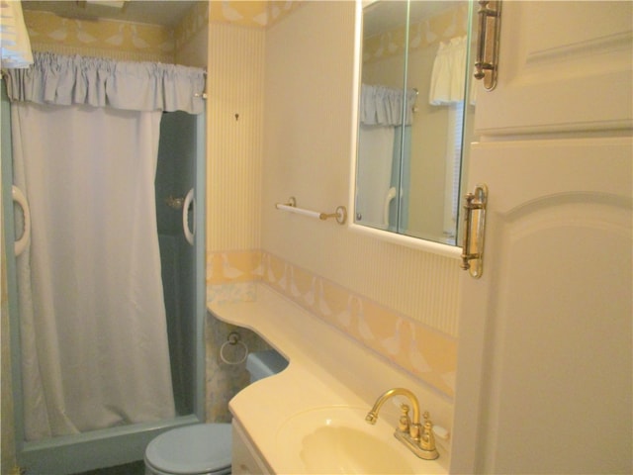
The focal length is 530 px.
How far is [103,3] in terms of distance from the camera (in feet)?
8.13

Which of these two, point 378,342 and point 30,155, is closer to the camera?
point 378,342

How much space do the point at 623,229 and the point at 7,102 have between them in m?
2.26

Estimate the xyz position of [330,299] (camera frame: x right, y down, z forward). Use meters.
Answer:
(0.05, 0.22, 1.92)

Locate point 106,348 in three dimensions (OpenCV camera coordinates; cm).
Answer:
(-98, 52, 246)

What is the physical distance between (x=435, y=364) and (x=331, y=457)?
37 cm

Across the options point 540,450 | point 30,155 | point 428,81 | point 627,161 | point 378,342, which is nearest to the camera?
point 627,161

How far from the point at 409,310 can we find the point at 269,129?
4.04 ft

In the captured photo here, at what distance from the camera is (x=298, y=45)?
2.08 meters

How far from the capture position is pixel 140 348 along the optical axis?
98.0 inches

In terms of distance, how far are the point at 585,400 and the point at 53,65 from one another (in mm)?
2219

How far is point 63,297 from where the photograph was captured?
2352 mm

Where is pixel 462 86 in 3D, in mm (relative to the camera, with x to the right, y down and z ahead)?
(351, -363, 1271)

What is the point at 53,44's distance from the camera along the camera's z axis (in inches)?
109

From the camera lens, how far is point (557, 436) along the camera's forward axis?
0.64m

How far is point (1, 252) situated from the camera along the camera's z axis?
6.79 feet

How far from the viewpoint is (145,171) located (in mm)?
2369

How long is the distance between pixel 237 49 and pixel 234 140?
1.30 ft

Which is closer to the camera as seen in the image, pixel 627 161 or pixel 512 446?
pixel 627 161

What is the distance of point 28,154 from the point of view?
220 cm

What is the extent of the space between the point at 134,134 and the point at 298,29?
87cm

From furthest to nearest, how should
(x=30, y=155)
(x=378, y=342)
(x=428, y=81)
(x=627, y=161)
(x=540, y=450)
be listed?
(x=30, y=155)
(x=378, y=342)
(x=428, y=81)
(x=540, y=450)
(x=627, y=161)

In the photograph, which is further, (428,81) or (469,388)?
(428,81)
